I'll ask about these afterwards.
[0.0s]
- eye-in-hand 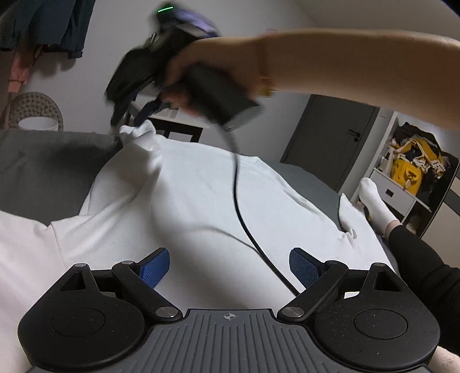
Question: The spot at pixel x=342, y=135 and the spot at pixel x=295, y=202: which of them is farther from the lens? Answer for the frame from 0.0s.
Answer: The spot at pixel x=342, y=135.

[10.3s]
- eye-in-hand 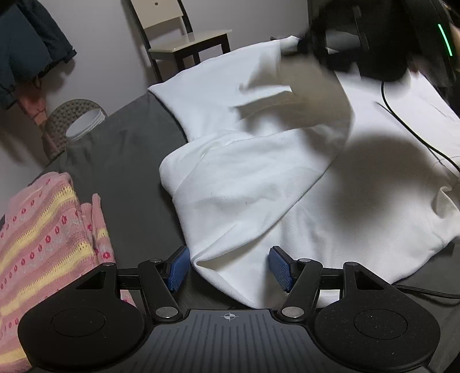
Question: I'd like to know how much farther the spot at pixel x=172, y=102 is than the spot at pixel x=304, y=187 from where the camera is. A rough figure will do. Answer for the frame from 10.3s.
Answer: 14 cm.

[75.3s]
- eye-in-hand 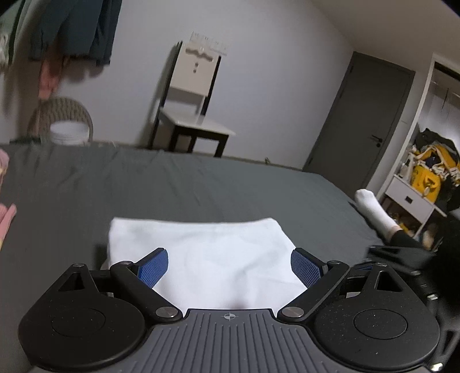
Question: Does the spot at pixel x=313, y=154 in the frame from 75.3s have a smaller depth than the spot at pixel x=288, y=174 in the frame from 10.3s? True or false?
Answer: False.

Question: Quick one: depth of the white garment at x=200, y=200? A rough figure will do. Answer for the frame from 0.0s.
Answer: 27 cm.

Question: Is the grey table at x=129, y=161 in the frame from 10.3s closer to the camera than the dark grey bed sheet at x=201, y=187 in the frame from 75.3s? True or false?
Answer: True.

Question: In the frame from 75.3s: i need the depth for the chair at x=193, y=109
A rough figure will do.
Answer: 158 cm.

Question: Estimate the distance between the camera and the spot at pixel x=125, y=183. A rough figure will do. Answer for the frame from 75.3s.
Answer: 31 cm.

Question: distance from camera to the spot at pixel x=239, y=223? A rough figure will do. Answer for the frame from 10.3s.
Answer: 16 cm.

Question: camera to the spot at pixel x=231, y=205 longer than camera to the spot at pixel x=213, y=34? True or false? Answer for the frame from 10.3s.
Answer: False.

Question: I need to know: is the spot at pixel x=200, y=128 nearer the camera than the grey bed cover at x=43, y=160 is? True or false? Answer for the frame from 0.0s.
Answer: False.

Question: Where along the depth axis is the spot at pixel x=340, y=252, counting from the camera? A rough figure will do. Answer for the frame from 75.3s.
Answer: 37 cm.

